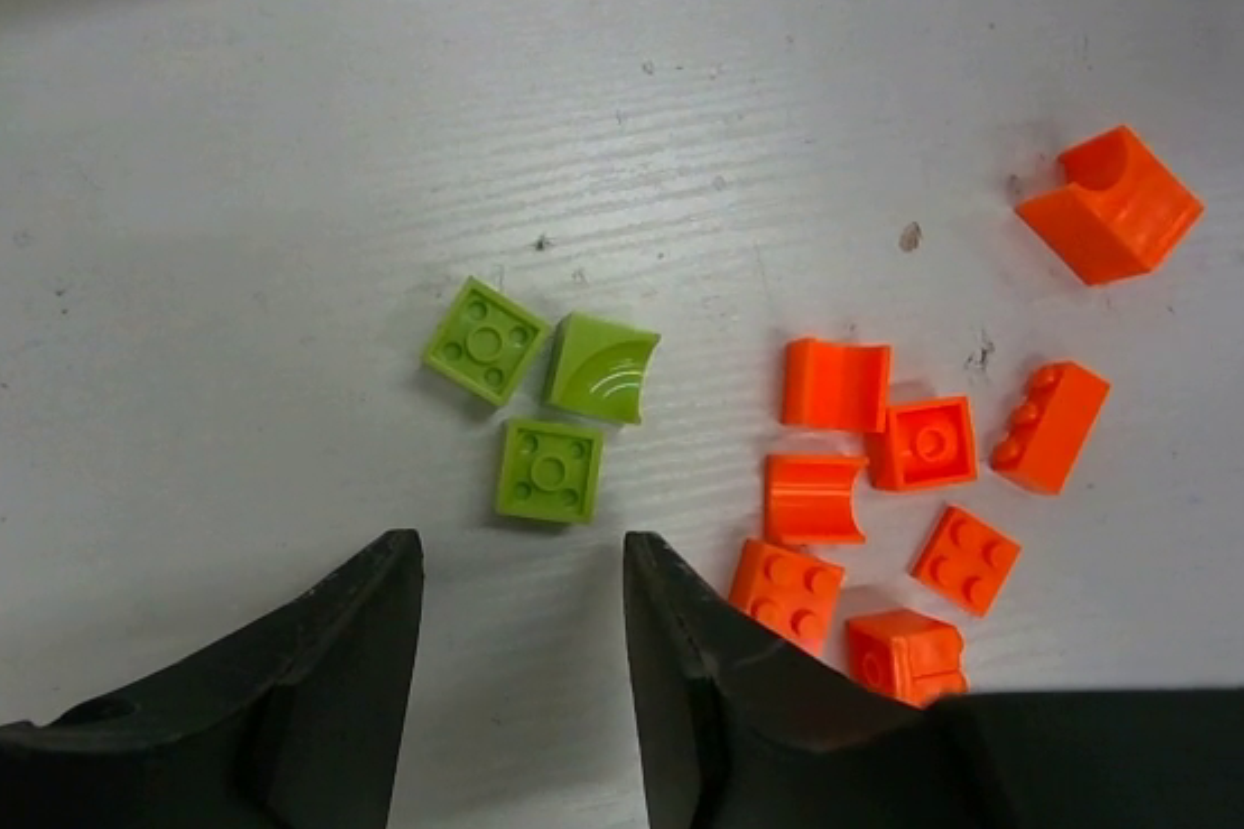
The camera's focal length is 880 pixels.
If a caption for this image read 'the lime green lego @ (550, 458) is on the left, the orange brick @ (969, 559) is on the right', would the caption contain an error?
no
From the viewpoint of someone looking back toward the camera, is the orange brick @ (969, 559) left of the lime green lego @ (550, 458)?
yes
